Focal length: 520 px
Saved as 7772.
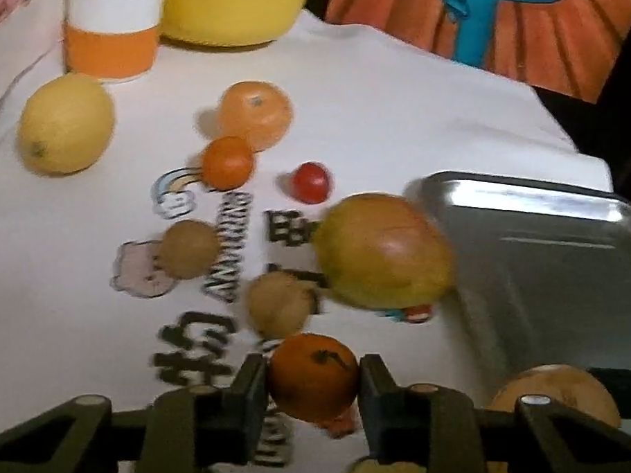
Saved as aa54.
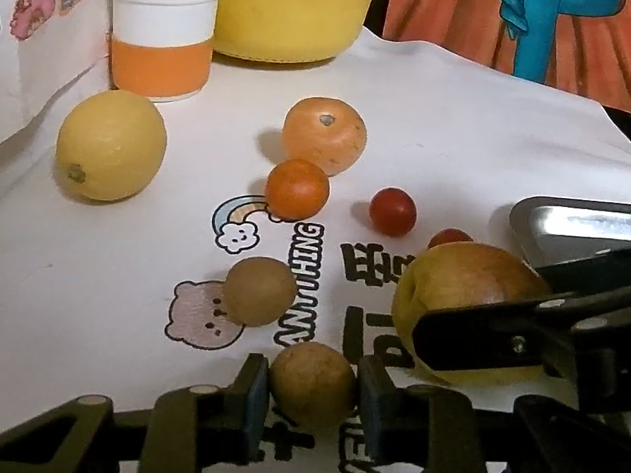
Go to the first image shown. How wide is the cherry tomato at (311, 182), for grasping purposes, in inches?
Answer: 1.0 in
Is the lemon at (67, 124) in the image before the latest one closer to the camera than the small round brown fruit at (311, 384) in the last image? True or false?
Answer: false
